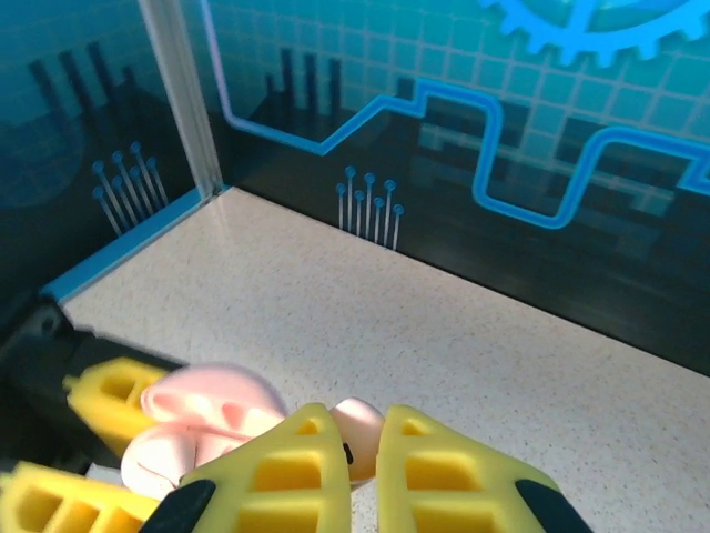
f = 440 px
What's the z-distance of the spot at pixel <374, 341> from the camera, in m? 0.621 m
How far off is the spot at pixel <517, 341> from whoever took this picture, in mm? 622 mm
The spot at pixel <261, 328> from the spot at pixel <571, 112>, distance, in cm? 48.6 cm
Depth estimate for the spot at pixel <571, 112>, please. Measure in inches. 19.0 in
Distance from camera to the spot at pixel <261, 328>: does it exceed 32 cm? yes
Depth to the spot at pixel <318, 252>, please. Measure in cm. 75.3 cm
